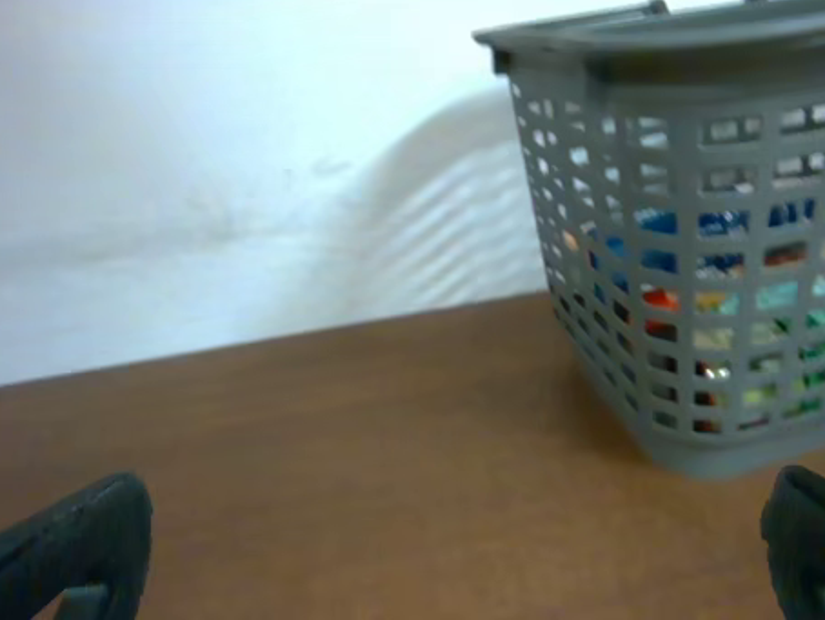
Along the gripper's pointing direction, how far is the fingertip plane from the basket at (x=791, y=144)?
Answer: About 19.1 cm along the axis.
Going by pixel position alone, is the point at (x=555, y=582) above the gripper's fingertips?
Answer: No.
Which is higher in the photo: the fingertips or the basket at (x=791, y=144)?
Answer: In the photo, the basket at (x=791, y=144) appears higher than the fingertips.
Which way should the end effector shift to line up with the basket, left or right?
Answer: The answer is right.
